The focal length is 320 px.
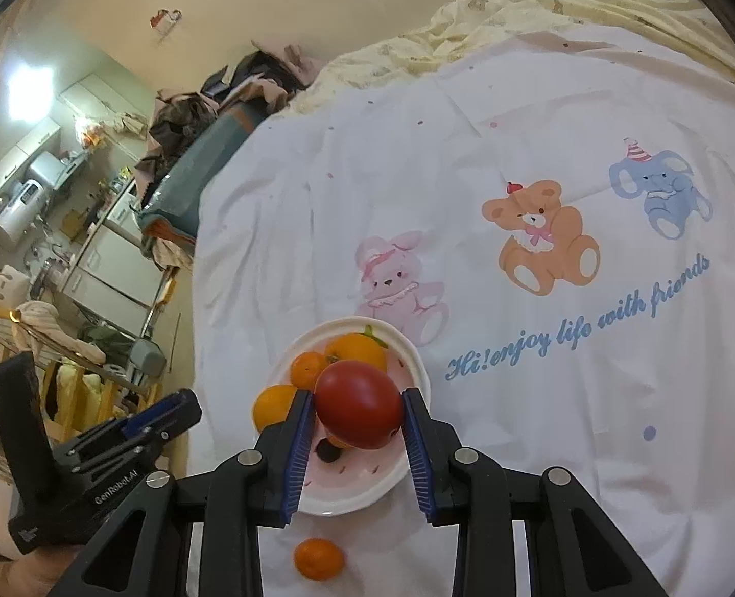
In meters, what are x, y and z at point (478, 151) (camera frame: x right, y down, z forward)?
(0.141, -0.188, 0.353)

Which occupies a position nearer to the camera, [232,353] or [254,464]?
[254,464]

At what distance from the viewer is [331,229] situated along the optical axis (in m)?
0.409

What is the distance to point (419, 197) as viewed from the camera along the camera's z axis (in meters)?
0.373

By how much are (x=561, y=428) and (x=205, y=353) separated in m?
0.425

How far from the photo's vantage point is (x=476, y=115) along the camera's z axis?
1.278 feet

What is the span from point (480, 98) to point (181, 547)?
57.3 cm

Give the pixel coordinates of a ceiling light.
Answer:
(31, 94)

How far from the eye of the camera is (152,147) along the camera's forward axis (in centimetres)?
73.5

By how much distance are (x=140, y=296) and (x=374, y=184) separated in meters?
2.492

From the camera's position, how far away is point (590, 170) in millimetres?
254

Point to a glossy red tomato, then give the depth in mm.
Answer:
(359, 404), 108 mm

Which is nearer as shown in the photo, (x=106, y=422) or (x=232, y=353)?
(x=106, y=422)

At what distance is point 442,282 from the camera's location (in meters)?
0.298

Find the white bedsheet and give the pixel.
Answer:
(473, 183)

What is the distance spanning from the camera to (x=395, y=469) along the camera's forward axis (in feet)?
0.716

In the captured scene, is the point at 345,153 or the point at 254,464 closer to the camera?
the point at 254,464

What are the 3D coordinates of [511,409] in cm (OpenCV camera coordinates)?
(10.5, 7.9, 20.3)

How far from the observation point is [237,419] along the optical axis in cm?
33.3

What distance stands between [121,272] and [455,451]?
2767 millimetres
